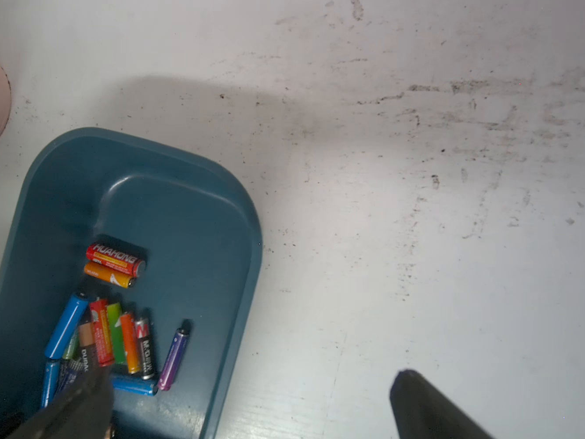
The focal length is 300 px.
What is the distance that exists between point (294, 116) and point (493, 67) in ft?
0.44

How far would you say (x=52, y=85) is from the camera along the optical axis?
0.23 meters

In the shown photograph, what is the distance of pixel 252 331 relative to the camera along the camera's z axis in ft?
0.72

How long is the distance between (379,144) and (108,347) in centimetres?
25.1

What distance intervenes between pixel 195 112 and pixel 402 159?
0.520 feet

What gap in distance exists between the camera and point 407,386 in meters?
0.09

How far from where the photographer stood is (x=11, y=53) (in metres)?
0.24

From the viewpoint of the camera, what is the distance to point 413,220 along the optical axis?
0.22m

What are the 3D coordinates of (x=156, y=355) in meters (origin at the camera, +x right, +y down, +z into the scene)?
(-0.108, 0.101, 0.220)

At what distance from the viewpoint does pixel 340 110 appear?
226 mm

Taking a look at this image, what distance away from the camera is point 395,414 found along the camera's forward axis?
96mm

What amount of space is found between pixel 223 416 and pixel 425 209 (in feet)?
0.66

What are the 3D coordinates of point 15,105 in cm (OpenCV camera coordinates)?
(-25.9, -10.0, 23.5)

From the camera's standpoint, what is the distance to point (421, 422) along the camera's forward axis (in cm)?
8.2

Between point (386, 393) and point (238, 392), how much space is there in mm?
104

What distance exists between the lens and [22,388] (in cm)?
18.9

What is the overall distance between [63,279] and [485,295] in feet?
0.99

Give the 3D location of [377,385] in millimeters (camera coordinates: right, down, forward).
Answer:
(56, 106, 217)
